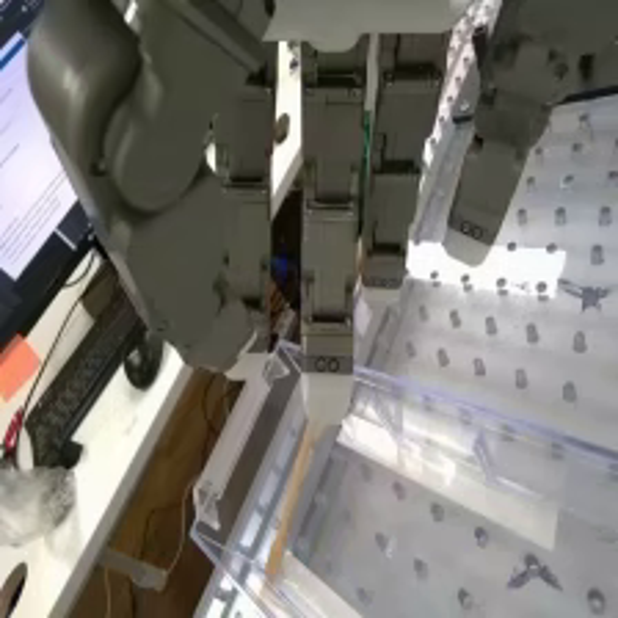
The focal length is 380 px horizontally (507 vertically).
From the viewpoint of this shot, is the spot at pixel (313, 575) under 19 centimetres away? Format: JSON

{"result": false}

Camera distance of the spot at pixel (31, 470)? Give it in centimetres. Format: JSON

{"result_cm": 53.3}

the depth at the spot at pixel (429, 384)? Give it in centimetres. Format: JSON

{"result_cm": 25.8}

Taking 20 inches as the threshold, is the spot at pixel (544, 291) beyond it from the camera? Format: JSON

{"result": false}

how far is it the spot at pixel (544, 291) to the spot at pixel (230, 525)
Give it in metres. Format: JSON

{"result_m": 0.239}

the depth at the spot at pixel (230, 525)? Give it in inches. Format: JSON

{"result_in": 10.1}

